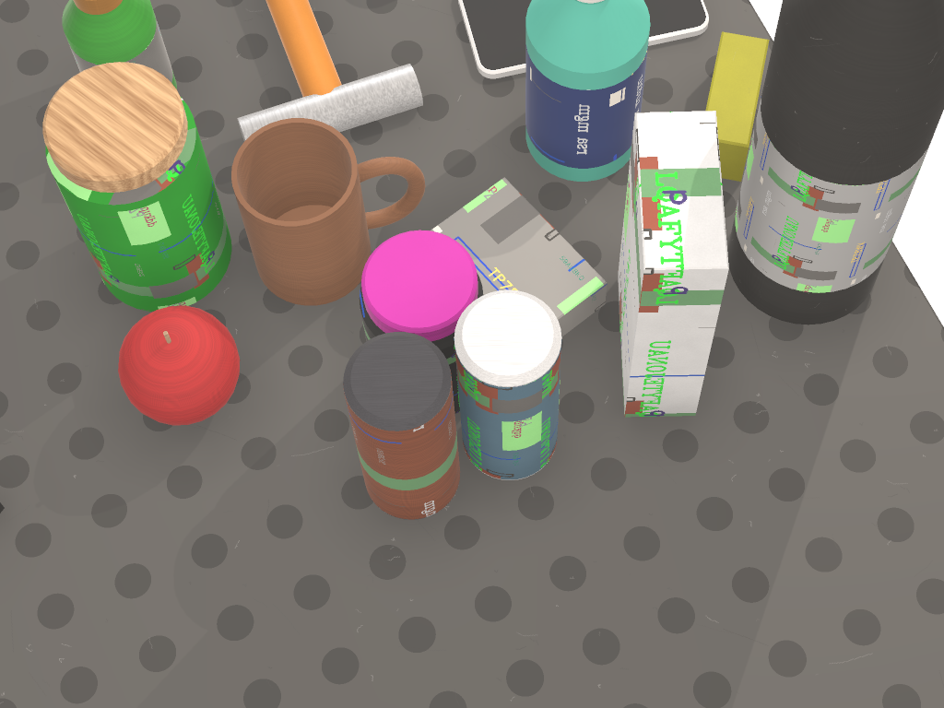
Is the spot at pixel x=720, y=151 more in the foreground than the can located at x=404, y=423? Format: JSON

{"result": false}

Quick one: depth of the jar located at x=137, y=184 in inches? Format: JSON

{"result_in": 34.6}

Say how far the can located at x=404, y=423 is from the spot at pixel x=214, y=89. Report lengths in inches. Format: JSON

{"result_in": 13.4}

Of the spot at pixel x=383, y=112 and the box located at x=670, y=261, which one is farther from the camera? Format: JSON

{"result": "spot at pixel x=383, y=112"}

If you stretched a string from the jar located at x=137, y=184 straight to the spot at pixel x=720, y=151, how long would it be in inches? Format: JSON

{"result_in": 13.5}

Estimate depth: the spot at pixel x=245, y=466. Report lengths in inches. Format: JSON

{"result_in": 37.8}

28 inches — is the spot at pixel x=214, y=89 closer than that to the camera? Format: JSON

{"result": false}

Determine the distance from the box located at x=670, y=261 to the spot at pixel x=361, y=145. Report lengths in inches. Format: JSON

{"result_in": 11.9}

